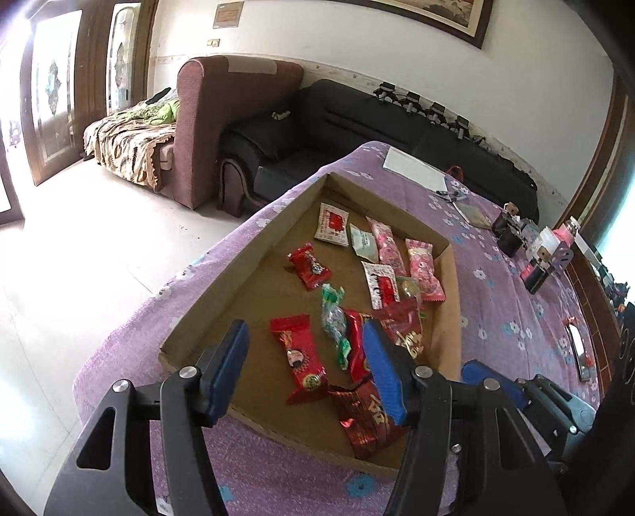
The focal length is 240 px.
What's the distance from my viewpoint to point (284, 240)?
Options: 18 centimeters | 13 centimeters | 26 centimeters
26 centimeters
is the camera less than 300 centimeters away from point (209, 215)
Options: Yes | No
Yes
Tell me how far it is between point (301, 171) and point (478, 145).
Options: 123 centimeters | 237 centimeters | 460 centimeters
123 centimeters
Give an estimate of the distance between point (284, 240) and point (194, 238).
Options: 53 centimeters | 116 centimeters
116 centimeters
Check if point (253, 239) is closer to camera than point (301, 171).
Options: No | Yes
Yes
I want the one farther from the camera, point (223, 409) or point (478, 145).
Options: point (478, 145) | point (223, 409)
point (478, 145)
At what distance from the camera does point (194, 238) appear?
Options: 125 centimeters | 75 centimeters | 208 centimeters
125 centimeters
